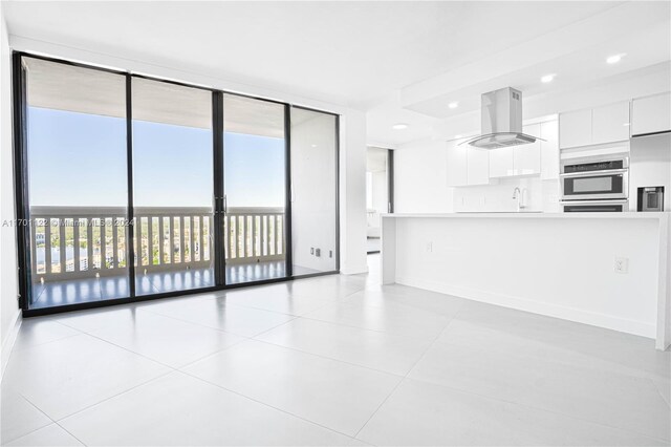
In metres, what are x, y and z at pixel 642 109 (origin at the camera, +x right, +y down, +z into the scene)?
(3.47, -1.29, 3.85)

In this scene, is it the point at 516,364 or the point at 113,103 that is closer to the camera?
the point at 516,364

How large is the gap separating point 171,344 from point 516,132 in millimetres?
4026

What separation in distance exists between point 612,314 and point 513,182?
3.30 m

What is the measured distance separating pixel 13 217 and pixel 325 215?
3.50 meters

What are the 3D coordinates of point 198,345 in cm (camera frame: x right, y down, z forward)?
(-95, 85, 236)

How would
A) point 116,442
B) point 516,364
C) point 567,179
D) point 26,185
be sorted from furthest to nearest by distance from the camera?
point 567,179, point 26,185, point 516,364, point 116,442

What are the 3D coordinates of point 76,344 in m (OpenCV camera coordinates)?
(-1.83, 0.85, 2.39)

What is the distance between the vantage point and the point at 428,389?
1.75 m

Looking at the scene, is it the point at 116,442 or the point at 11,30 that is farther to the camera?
the point at 11,30

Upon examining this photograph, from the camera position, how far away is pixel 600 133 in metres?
4.19

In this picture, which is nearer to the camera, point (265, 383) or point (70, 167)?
point (265, 383)

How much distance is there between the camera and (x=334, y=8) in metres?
2.66

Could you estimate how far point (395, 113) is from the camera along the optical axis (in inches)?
213

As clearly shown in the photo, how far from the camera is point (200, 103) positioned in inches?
162

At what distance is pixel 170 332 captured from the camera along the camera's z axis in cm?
264

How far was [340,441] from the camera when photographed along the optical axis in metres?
1.35

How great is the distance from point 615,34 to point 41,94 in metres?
5.09

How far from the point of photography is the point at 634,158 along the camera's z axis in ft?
12.8

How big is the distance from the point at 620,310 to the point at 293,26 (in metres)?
3.49

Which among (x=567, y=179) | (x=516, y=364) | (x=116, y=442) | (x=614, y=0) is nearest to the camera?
(x=116, y=442)

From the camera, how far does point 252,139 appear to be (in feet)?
14.9

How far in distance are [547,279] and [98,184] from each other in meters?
4.45
